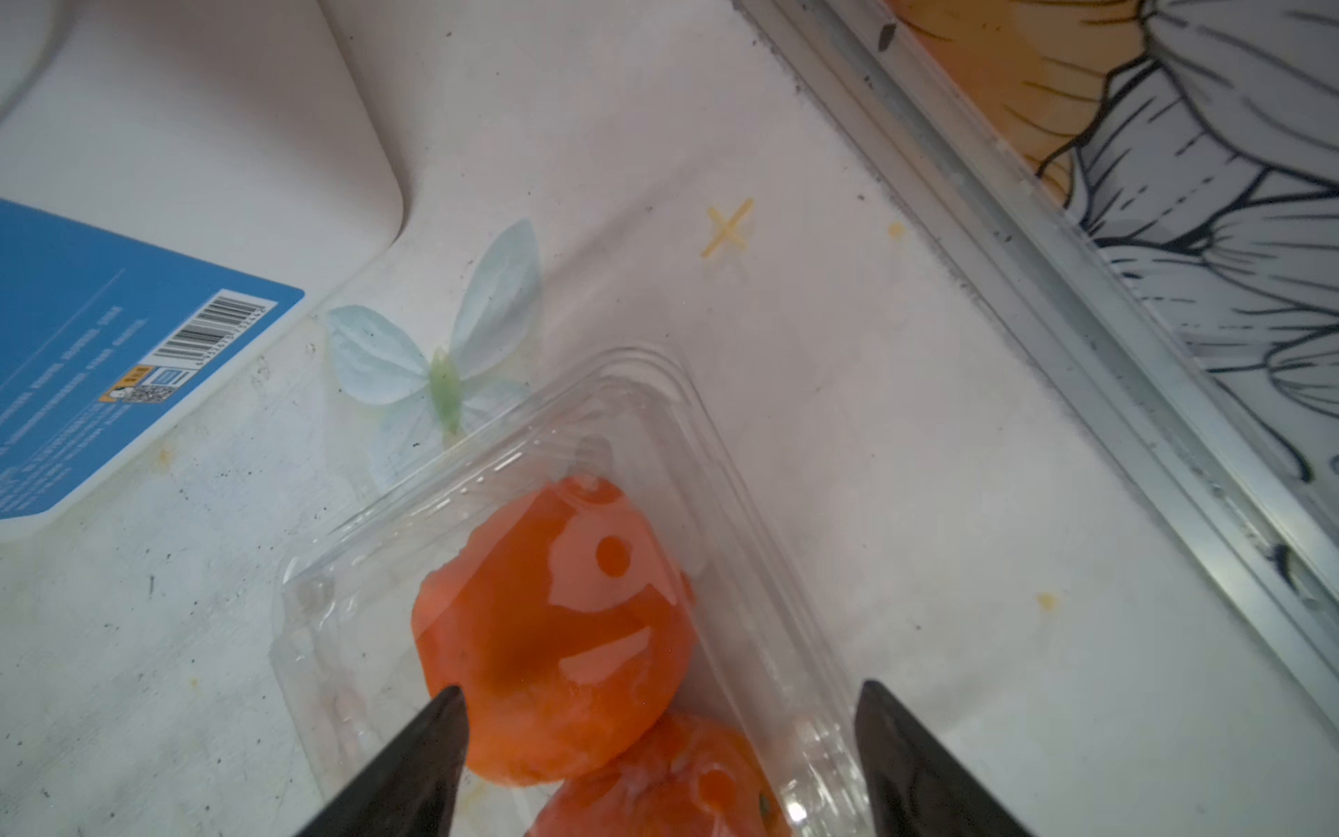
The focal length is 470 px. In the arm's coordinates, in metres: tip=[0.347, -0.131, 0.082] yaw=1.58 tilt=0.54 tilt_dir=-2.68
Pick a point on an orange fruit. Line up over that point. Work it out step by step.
Orange fruit: at (551, 620)
Where the gripper would land: (715, 584)
Offset right in the image ≈ -0.034 m
Offset up in the image ≈ 0.007 m (as if seen from straight overhead; perspective puts the point's pixel below the landing spot)
Image right, in the arm's axes = (cos(yaw), sin(yaw)) = (cos(1.58), sin(1.58)) = (-0.009, 1.000)
Image up, in the arm's axes = (-sin(yaw), cos(yaw)) = (-1.000, -0.009)
Move = offset right · image right + offset up · image up = -0.034 · (-0.009, 1.000) + 0.007 · (-1.000, -0.009) = (-0.007, -0.034) m
New position = tip + move = (0.347, -0.131) + (-0.007, -0.034) = (0.340, -0.165) m
Distance to move = √((-0.007)² + (-0.034)²) = 0.035 m
Lined up before the move (within 0.02 m)? 0.035 ≥ 0.02, so no
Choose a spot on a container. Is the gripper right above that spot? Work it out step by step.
Container: at (537, 446)
Where the gripper would land: (715, 584)
Offset right in the image ≈ -0.074 m
Offset up in the image ≈ 0.048 m
Image right, in the arm's axes = (cos(yaw), sin(yaw)) = (cos(1.58), sin(1.58)) = (-0.009, 1.000)
Image up, in the arm's axes = (-sin(yaw), cos(yaw)) = (-1.000, -0.009)
Move = offset right · image right + offset up · image up = -0.074 · (-0.009, 1.000) + 0.048 · (-1.000, -0.009) = (-0.047, -0.074) m
New position = tip + move = (0.347, -0.131) + (-0.047, -0.074) = (0.300, -0.205) m
Distance to move = √((-0.047)² + (-0.074)²) = 0.088 m
Lined up (within 0.02 m)? 0.088 ≥ 0.02, so no
